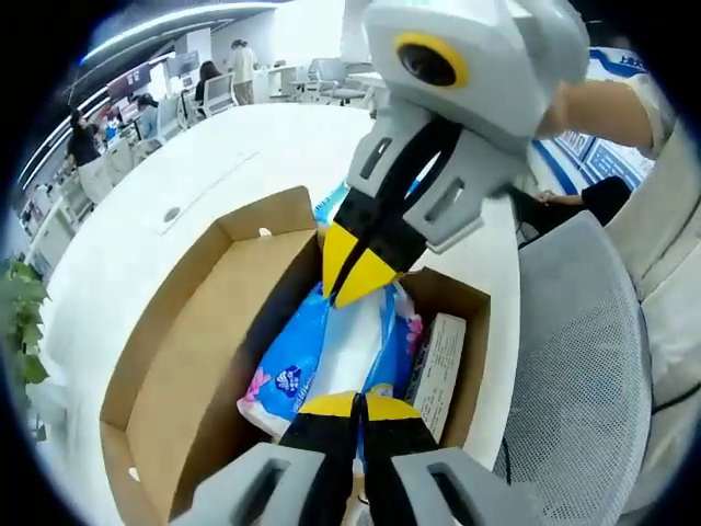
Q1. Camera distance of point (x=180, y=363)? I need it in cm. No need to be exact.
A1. Around 14 centimeters.

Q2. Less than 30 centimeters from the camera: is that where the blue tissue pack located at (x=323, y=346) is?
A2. Yes

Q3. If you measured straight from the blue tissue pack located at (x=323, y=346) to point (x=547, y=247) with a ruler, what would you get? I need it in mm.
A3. The distance is about 371 millimeters.

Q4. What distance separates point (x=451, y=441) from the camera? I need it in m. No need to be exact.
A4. Point (x=451, y=441) sits about 0.12 meters away.

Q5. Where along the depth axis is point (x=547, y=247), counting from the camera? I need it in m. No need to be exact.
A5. Point (x=547, y=247) sits about 0.28 meters away.

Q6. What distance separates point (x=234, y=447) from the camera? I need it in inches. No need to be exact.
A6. It's about 5 inches away.

